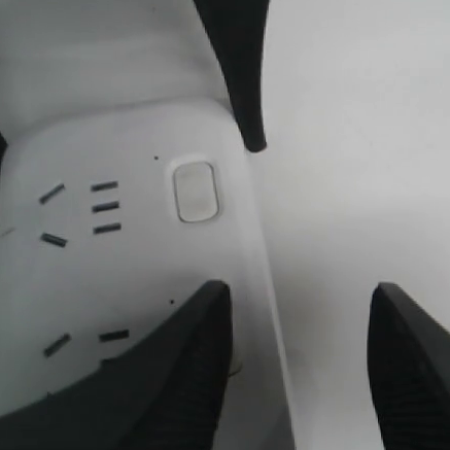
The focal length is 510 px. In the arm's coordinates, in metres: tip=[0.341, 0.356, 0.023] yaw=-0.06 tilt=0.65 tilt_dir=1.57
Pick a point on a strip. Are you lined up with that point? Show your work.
Strip: at (107, 229)
Where the gripper would land if it went straight down: (300, 348)
Offset right in the image ≈ -0.053 m
Offset up in the image ≈ 0.030 m
Image right, in the arm's axes = (cos(yaw), sin(yaw)) = (cos(-0.06), sin(-0.06)) = (0.998, -0.060)
Image up, in the arm's axes = (-sin(yaw), cos(yaw)) = (0.060, 0.998)
Move = offset right × image right + offset up × image up = -0.053 × (0.998, -0.060) + 0.030 × (0.060, 0.998) = (-0.051, 0.033) m
Target = tip + move = (0.341, 0.356) + (-0.051, 0.033) = (0.290, 0.389) m
Distance to move = √((-0.051)² + 0.033²) = 0.061 m
Lined up (within 0.02 m)? 0.061 ≥ 0.02, so no
